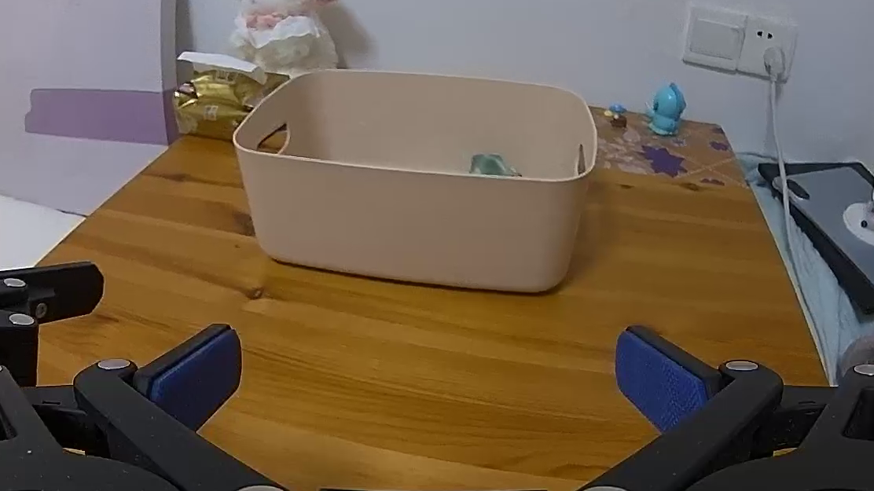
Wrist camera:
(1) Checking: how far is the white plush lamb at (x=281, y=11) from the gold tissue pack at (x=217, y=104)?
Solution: Approximately 152 mm.
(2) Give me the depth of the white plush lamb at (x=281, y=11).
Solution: Approximately 733 mm.
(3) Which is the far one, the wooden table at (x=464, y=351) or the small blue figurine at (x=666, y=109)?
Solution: The small blue figurine.
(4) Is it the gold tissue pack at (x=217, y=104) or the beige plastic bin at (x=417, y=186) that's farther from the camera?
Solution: The gold tissue pack.
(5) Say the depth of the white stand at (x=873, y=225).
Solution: Approximately 607 mm.
